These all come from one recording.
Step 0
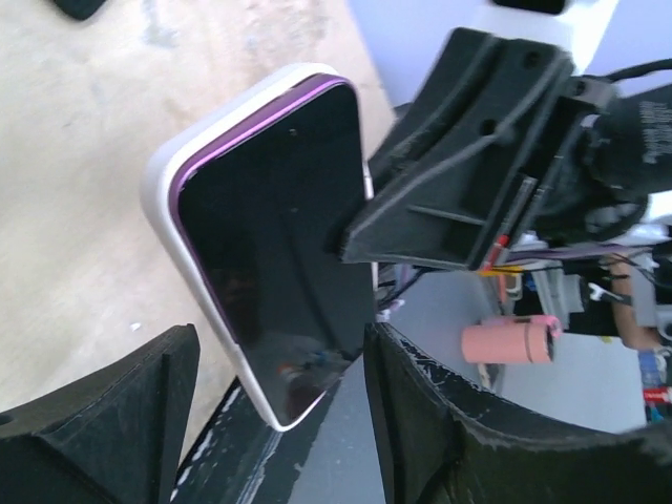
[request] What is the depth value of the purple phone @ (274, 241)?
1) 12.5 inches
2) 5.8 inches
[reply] 2) 5.8 inches
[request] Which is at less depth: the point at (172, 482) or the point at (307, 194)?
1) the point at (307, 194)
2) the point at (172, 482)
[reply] 2) the point at (172, 482)
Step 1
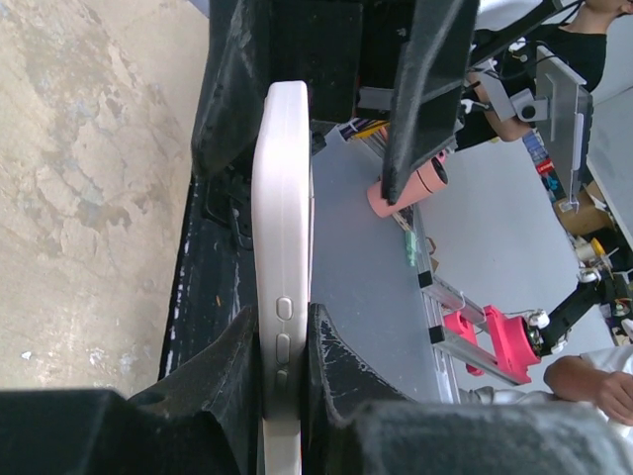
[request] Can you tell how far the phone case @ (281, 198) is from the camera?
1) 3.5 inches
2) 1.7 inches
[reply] 1) 3.5 inches
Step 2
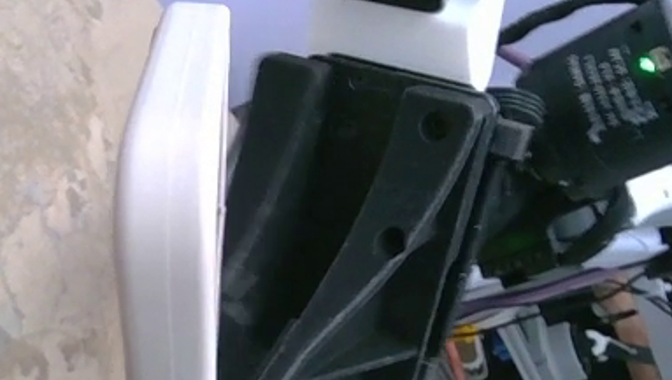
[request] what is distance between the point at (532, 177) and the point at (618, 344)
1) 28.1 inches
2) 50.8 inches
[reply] 2) 50.8 inches
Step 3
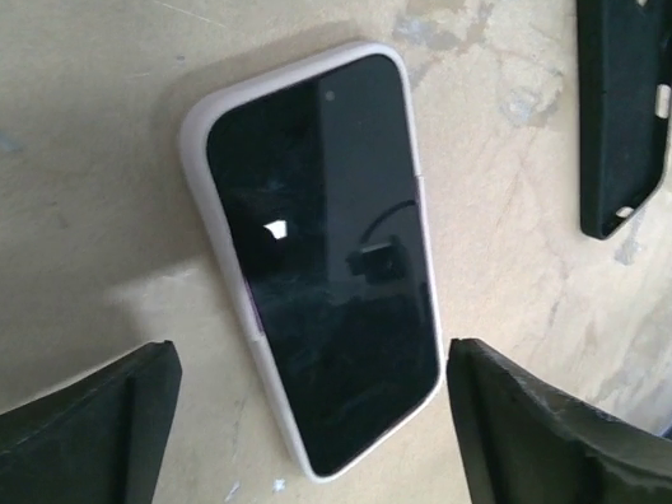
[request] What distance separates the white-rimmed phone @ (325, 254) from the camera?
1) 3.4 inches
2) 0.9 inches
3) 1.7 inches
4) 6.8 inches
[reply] 4) 6.8 inches
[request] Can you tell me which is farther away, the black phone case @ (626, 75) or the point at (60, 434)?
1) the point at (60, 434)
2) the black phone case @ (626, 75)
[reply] 2) the black phone case @ (626, 75)
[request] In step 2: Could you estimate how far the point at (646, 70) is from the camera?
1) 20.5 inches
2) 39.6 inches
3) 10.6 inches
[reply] 3) 10.6 inches
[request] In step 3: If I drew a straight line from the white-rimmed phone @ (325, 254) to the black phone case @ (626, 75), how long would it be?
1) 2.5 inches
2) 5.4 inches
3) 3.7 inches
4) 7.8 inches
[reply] 4) 7.8 inches
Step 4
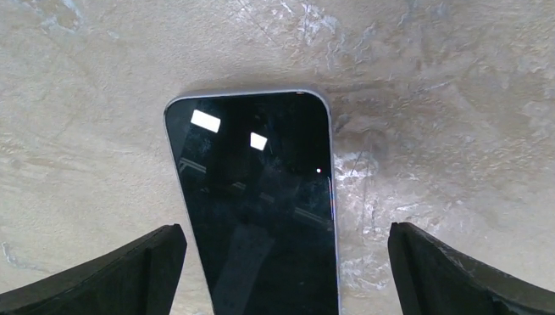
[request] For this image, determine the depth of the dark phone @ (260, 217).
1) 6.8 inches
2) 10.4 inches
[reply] 1) 6.8 inches
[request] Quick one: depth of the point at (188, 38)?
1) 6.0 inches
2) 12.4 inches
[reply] 1) 6.0 inches
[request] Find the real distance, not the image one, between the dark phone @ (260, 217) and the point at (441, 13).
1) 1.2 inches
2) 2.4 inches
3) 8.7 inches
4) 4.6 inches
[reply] 4) 4.6 inches
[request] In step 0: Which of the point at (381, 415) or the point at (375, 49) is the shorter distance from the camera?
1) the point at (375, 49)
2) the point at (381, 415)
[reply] 2) the point at (381, 415)
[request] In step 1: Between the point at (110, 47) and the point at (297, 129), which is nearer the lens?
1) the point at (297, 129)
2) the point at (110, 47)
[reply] 1) the point at (297, 129)
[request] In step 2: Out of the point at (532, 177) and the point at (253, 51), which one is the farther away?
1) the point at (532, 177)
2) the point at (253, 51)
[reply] 2) the point at (253, 51)
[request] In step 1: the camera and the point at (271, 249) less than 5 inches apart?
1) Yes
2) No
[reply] 1) Yes
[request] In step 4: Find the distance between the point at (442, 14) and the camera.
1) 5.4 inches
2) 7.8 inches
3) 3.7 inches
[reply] 1) 5.4 inches
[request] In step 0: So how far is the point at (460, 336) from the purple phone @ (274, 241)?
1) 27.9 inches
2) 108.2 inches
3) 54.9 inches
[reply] 1) 27.9 inches
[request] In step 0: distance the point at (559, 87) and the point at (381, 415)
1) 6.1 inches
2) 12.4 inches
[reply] 1) 6.1 inches
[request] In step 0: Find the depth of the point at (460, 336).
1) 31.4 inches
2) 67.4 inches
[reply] 1) 31.4 inches
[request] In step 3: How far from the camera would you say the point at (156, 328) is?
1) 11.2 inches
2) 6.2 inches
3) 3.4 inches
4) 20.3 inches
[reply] 2) 6.2 inches
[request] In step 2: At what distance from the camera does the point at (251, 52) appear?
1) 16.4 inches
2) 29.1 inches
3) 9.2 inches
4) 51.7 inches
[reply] 2) 29.1 inches
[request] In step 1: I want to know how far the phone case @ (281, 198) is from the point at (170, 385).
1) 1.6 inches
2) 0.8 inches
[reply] 1) 1.6 inches
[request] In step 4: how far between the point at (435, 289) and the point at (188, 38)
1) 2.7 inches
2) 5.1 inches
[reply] 2) 5.1 inches
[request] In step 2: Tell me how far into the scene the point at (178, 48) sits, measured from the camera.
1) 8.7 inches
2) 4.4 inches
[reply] 2) 4.4 inches
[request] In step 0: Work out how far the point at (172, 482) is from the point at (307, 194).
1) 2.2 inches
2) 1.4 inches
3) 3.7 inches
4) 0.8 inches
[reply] 3) 3.7 inches
